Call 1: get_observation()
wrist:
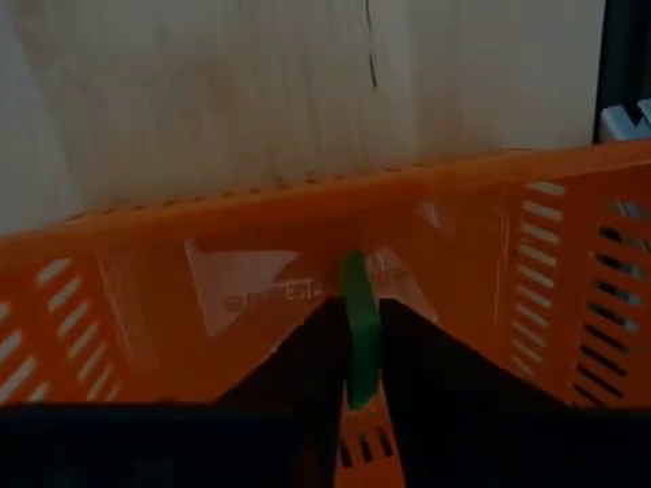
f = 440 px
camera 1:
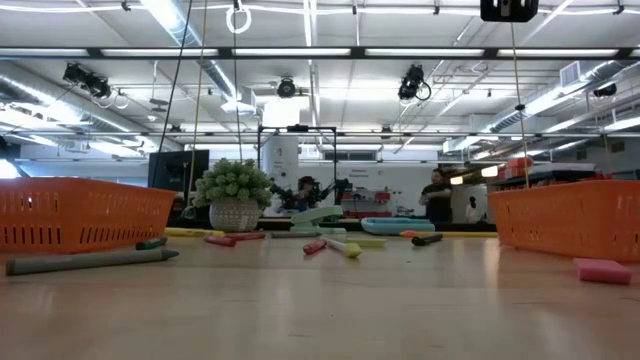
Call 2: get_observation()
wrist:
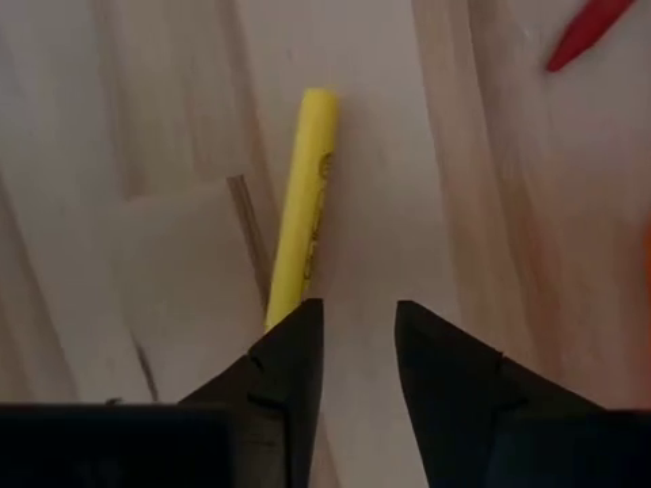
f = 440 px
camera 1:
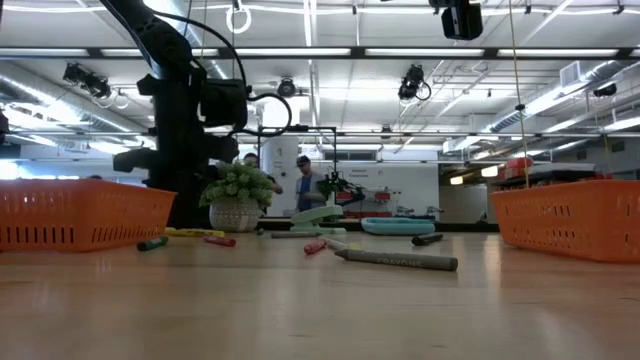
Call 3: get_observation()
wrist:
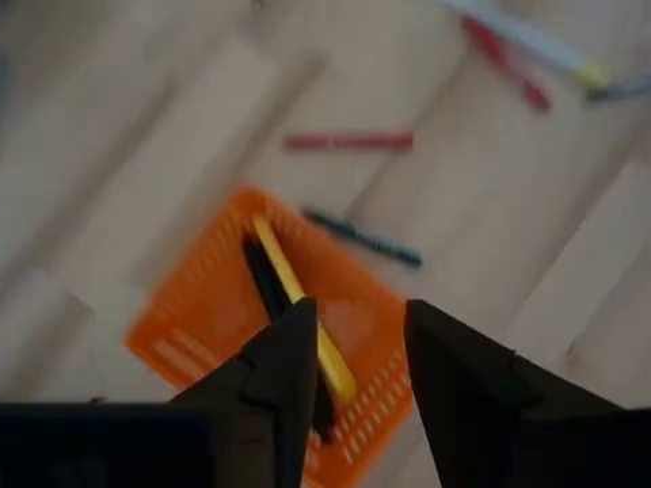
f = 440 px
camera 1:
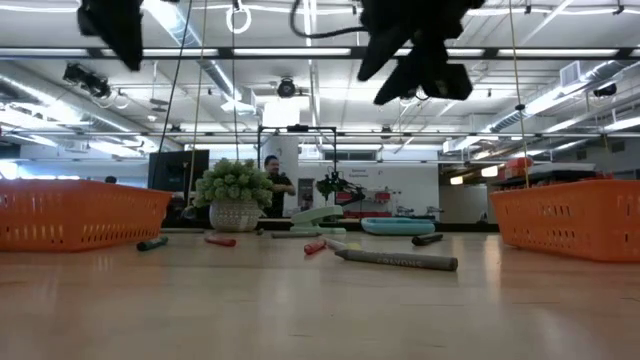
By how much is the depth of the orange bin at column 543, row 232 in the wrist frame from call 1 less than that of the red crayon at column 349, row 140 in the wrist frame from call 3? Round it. 0.17 metres
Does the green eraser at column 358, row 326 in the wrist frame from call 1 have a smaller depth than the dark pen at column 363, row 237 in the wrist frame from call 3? yes
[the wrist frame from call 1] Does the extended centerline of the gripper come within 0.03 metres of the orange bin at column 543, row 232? no
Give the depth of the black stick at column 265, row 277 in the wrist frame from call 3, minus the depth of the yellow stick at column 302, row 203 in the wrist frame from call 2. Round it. 0.18 metres
